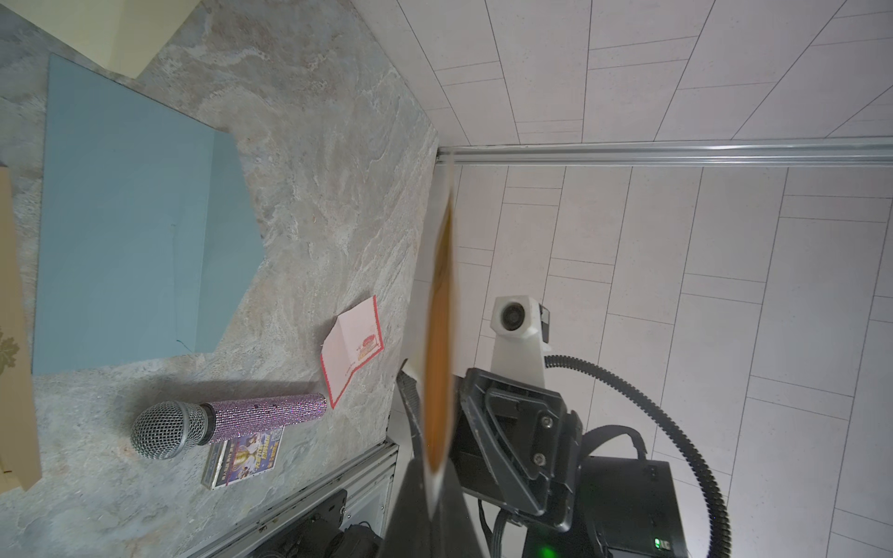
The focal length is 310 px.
The light blue envelope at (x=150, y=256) — left of the gripper or not?
A: Yes B: No
Answer: A
What's the distance to the light blue envelope from the camera position?
A: 28.4 centimetres B: 18.8 centimetres C: 43.0 centimetres
Answer: A
